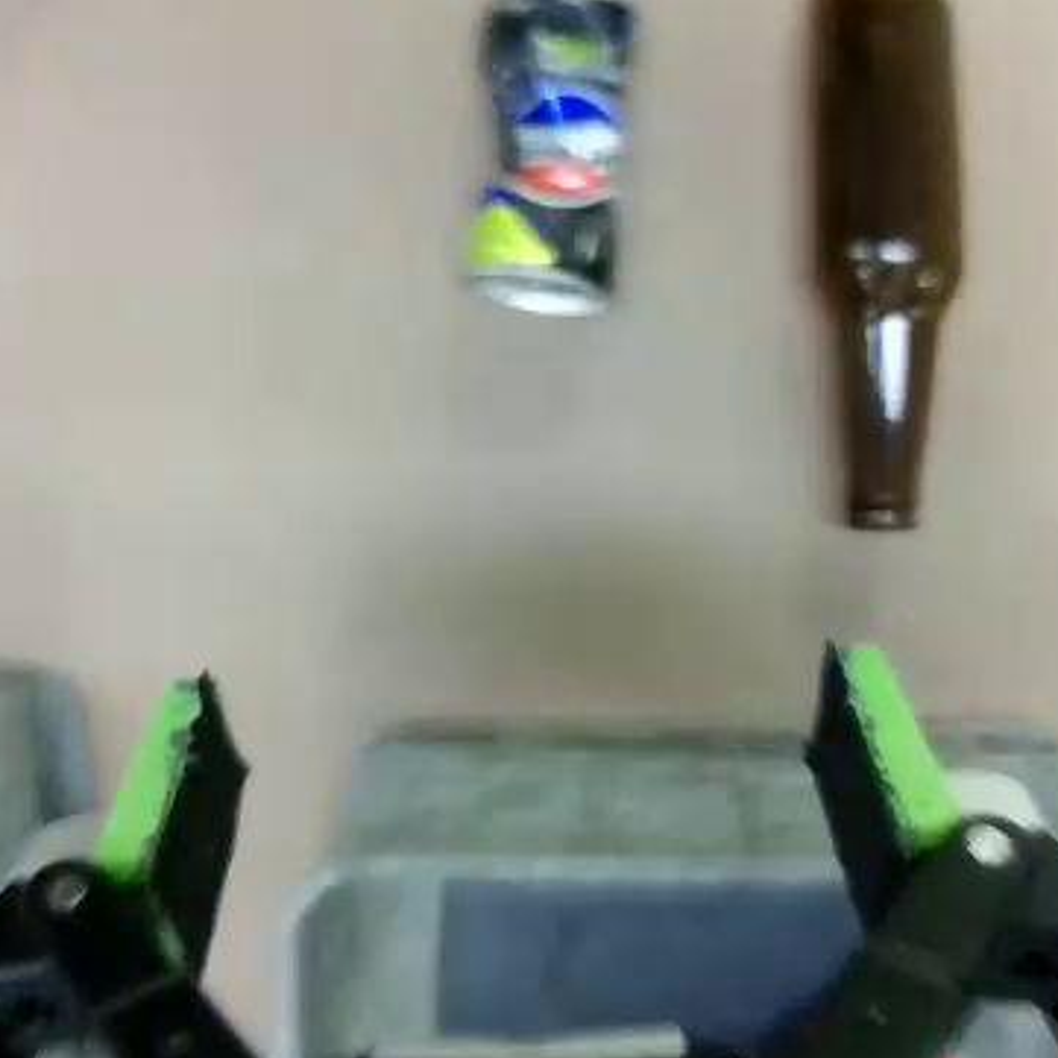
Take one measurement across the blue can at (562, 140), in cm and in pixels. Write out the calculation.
True size ≈ 4.3 cm
Edge pixels: (493, 135), (625, 145)
Size in pixels = √((625 - 493)² + (145 - 135)²) = 132 px
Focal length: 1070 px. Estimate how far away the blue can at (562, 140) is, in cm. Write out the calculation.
Distance = focal length · true size / size in pixels = 1070 · 4.3 / 132 = 34.9 cm
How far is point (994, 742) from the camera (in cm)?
35.9
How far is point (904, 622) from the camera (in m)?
0.367
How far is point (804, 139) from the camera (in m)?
0.371
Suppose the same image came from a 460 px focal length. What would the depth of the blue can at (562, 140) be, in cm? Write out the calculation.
Distance = focal length · true size / size in pixels = 460 · 4.3 / 132 = 15.0 cm
